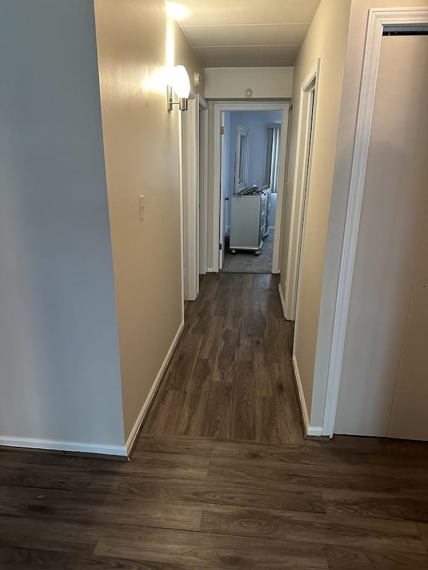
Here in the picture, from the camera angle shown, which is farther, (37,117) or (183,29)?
(183,29)

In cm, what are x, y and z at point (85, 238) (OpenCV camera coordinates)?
(-55, -20, 162)

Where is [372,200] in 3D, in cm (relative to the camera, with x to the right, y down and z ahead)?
(72, -39, 173)

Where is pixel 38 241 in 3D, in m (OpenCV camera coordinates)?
(-0.76, -0.19, 1.65)

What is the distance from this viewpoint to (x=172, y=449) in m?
2.00

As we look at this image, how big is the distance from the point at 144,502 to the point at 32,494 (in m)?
0.52

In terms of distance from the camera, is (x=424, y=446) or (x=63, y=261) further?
(x=424, y=446)

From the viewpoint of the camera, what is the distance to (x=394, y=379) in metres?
1.99

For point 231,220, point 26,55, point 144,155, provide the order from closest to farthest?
point 26,55 → point 144,155 → point 231,220

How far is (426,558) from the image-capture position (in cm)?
146

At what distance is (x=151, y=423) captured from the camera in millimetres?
2199

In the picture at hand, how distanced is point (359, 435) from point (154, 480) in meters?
1.14

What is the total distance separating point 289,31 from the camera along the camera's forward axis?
283cm

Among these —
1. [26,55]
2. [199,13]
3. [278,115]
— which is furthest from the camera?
[278,115]

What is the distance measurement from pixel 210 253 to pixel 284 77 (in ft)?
7.33

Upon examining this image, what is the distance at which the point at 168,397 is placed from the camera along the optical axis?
2.45 m

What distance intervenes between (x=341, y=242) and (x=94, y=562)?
1.67 metres

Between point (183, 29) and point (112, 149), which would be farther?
point (183, 29)

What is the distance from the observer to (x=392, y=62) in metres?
1.57

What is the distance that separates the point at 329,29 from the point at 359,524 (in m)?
2.36

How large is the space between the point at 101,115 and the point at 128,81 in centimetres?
39

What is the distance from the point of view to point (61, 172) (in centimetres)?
155

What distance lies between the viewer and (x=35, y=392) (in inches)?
75.2
